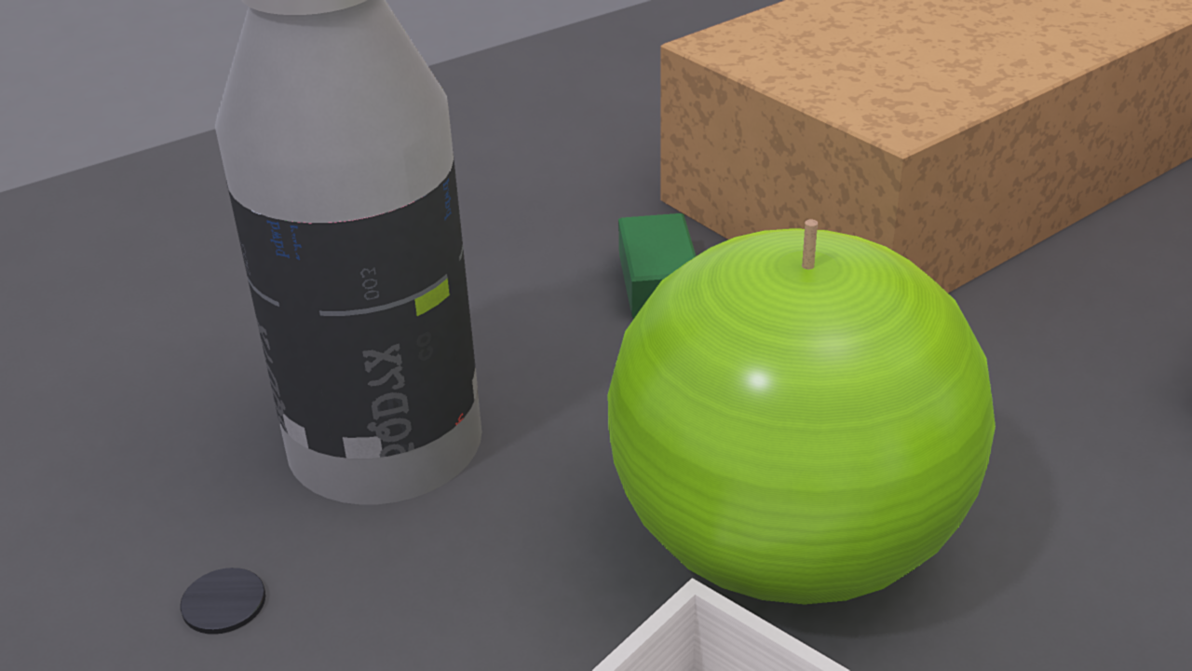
Input: Do you know how wide the coin located at (223, 600) is?
Output: about 1.9 centimeters
Input: which is nearer, the coin located at (223, 600) or the block located at (651, 253)
Output: the coin
